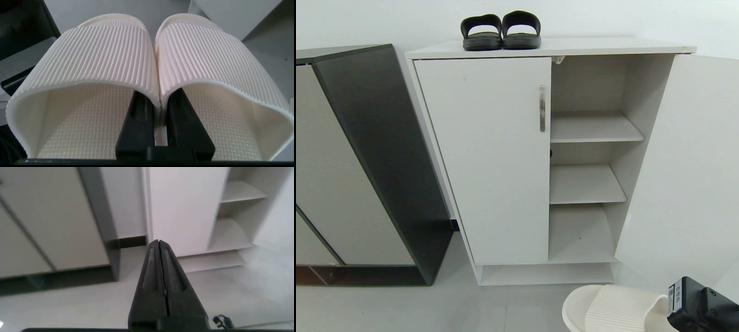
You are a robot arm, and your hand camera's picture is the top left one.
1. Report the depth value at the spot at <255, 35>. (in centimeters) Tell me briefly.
The camera is separated from the spot at <255, 35> by 59.4 cm.
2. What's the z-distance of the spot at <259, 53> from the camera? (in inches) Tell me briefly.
Relative to the camera, the spot at <259, 53> sits at a depth of 22.5 in.
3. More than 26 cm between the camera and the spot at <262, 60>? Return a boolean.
true
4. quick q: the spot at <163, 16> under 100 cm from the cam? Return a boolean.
true
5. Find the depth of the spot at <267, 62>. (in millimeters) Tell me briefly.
Along the camera's viewing axis, the spot at <267, 62> is 554 mm out.
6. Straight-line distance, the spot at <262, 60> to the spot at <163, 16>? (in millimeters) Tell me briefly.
The Euclidean distance from the spot at <262, 60> to the spot at <163, 16> measures 520 mm.
